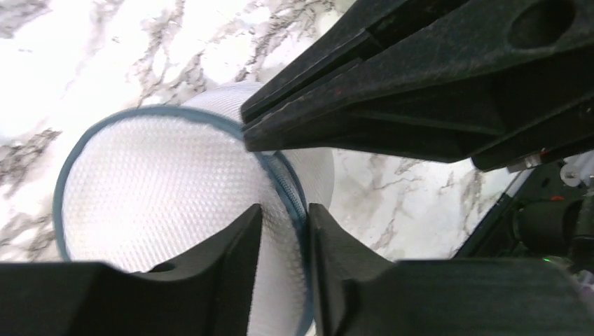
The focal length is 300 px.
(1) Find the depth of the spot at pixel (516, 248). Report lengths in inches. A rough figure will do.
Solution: 14 in.
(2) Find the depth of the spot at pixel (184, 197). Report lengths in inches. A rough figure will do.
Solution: 6 in.
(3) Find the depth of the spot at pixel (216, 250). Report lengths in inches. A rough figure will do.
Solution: 3 in.
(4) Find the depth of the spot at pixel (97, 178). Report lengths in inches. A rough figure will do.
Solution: 6 in.
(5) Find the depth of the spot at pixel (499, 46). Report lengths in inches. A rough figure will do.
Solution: 2 in.
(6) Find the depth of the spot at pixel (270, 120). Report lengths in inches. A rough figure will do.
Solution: 4 in.
